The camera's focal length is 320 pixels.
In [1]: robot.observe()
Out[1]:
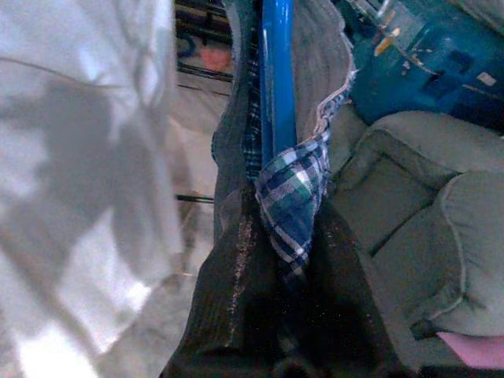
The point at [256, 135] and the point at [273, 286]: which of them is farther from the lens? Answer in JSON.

{"result": "point at [256, 135]"}

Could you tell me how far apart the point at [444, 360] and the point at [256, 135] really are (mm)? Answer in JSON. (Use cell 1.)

{"result_mm": 514}

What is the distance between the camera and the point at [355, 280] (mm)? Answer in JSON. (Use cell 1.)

{"result_mm": 60}

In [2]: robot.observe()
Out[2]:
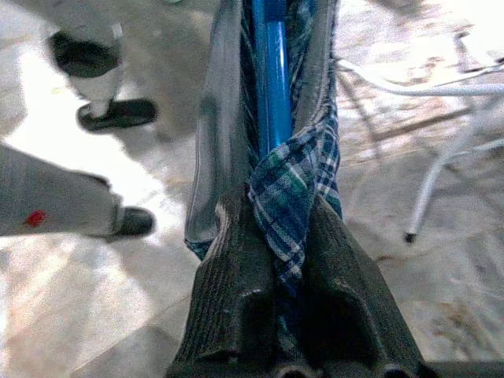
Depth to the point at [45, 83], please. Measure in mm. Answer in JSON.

{"result_mm": 787}

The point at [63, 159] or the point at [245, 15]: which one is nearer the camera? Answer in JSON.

{"result": "point at [245, 15]"}

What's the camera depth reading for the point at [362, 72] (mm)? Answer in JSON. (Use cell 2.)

{"result_mm": 913}

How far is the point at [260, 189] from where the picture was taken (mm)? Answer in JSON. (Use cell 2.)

{"result_mm": 68}

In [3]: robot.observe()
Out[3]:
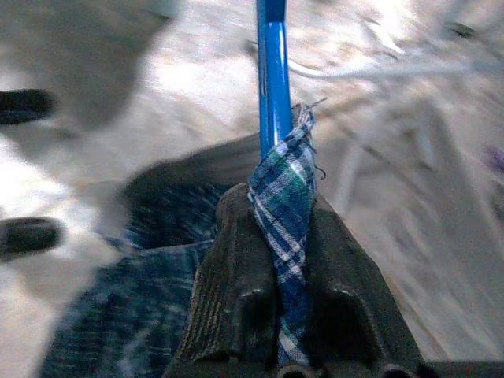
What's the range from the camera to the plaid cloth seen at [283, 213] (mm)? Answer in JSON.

{"result_mm": 67}

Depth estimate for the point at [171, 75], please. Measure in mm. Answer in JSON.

{"result_mm": 849}

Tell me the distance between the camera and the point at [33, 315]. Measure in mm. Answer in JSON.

{"result_mm": 624}

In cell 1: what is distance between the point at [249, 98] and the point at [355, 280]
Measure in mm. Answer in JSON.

{"result_mm": 95}

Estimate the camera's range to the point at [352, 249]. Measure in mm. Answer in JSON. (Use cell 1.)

{"result_mm": 66}

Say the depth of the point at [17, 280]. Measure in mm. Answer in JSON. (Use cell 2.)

{"result_mm": 689}

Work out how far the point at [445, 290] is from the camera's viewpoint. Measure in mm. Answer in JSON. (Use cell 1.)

{"result_mm": 492}

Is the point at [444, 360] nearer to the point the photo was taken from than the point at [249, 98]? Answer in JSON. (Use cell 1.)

{"result": false}

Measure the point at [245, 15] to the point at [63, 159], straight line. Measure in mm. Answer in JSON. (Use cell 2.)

{"result_mm": 754}

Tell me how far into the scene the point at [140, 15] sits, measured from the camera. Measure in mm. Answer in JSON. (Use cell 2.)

{"result_mm": 888}

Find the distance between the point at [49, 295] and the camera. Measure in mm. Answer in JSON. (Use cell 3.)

{"result_mm": 638}

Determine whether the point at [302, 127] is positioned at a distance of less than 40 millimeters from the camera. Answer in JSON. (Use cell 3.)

{"result": false}

